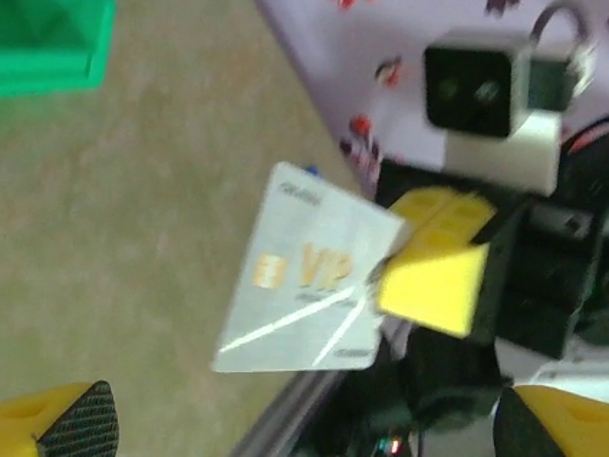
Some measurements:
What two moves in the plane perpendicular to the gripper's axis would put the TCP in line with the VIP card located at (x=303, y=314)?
0.1 cm left, 3.6 cm down.
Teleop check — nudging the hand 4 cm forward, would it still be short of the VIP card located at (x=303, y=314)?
yes
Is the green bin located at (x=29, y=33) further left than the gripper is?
yes
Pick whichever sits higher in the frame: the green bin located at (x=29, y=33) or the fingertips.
The green bin located at (x=29, y=33).
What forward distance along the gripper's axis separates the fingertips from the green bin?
36.6 cm.
